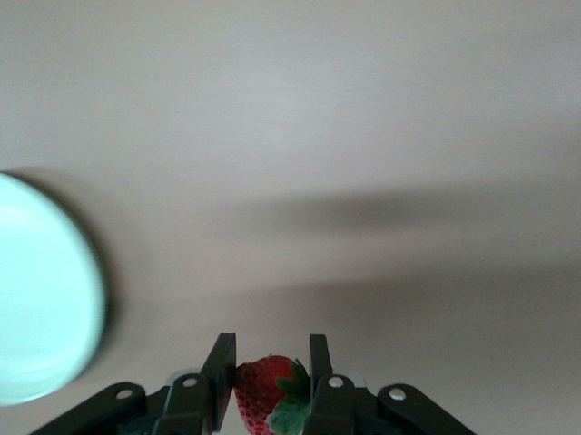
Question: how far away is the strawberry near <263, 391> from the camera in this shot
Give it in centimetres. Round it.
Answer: 14 centimetres

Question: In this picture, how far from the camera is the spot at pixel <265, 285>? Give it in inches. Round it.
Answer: 11 inches

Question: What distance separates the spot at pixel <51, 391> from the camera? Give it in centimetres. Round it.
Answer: 29 centimetres

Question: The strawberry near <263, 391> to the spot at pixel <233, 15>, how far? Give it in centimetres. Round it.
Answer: 24 centimetres

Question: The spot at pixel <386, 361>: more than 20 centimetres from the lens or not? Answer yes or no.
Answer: Yes

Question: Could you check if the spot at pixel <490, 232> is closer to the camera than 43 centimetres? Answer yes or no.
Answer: Yes

